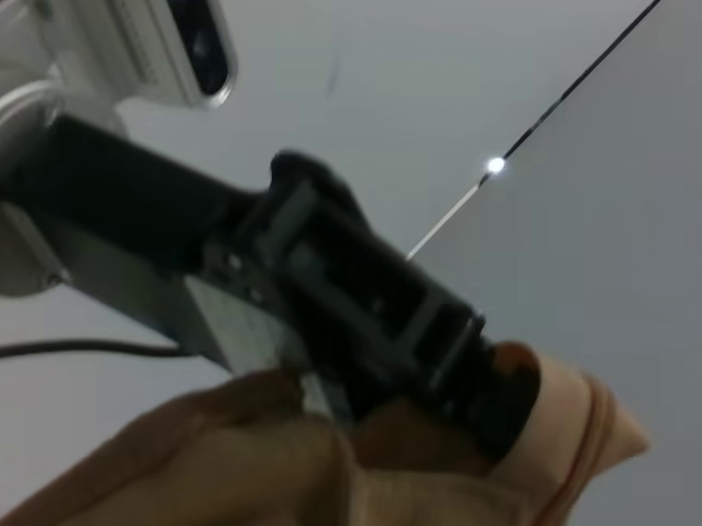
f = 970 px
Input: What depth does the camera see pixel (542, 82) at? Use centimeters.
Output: Roughly 80.4 centimeters.
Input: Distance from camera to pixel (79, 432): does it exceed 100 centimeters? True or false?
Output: False.
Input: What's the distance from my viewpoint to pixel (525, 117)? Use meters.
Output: Around 0.804 meters.
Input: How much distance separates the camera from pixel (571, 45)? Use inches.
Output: Approximately 31.6 inches.
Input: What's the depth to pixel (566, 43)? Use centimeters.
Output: Pixel (566, 43) sits about 80.4 centimeters away.
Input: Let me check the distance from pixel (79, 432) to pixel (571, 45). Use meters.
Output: It's about 0.511 meters.
